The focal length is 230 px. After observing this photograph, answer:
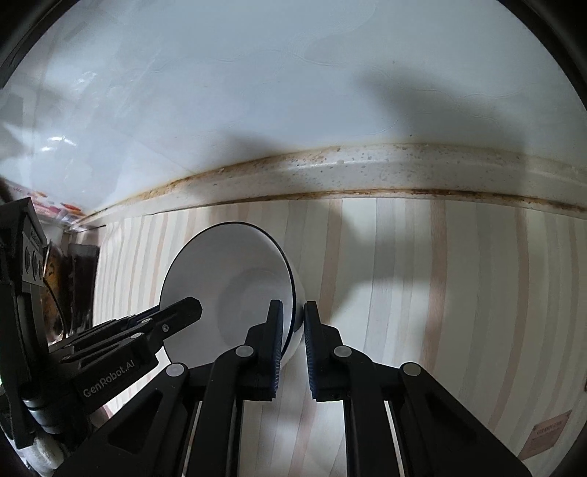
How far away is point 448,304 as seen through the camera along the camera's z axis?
0.132 meters

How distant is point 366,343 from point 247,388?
114 millimetres

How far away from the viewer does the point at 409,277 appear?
14.9 centimetres

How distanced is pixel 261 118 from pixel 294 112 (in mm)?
23

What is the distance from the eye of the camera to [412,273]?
0.149 meters

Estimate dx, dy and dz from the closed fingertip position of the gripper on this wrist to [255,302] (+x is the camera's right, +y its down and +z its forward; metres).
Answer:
(-0.033, 0.010, 0.054)

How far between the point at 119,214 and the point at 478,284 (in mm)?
510

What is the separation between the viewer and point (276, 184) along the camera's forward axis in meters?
0.190

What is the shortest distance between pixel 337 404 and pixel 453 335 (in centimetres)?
10.4

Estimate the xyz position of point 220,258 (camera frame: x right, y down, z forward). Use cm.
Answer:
(-5.8, 1.0, 17.5)

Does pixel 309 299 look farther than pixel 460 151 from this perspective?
Yes

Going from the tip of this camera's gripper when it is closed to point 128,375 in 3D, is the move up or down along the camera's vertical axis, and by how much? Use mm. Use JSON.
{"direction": "down", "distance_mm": 47}

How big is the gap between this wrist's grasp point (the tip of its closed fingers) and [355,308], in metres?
0.057

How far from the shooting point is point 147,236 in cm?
30.3

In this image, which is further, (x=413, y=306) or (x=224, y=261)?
(x=224, y=261)

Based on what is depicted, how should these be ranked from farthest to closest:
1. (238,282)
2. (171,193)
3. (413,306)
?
(171,193) > (238,282) > (413,306)

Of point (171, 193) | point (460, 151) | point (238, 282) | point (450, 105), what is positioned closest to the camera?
point (450, 105)

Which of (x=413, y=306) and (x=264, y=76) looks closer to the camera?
(x=264, y=76)

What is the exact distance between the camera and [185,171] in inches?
8.14

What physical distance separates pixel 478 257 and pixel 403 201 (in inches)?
2.99

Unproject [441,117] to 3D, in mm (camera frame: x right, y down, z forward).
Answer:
(90, -78, 98)

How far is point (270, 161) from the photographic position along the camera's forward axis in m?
0.171

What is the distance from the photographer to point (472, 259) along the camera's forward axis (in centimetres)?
12.9

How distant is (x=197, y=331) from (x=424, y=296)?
0.180m

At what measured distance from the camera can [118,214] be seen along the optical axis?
1.085 feet

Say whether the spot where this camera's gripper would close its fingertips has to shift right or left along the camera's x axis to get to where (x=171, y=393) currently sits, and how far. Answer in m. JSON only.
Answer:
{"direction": "left", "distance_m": 0.040}

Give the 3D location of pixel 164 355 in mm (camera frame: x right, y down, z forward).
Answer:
(-167, 141, 236)
